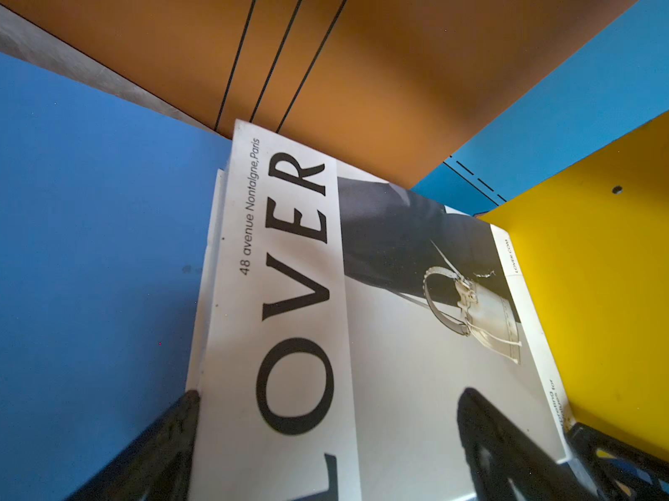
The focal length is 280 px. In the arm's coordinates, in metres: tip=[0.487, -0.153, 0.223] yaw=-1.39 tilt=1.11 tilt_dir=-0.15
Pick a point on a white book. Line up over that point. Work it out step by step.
White book: pixel (366, 308)
Spot straight below the gripper: (296, 411)
Error right in the picture ~ 0.037 m
Error up in the picture ~ 0.045 m
Picture right, in the arm's axes = (cos(yaw), sin(yaw)) = (cos(-1.39), sin(-1.39)) = (0.180, -0.984)
Picture up, in the arm's axes = (-sin(yaw), cos(yaw)) = (0.984, 0.180)
Move = error right * picture right + error up * picture up = 0.037 * (0.180, -0.984) + 0.045 * (0.984, 0.180) = (0.051, -0.028) m
Target = tip + move = (0.487, -0.153) + (0.051, -0.028) = (0.538, -0.181) m
Distance to move = sqrt(0.051**2 + (-0.028)**2) = 0.058 m
Already lined up (within 0.02 m)? 0.058 >= 0.02, so no
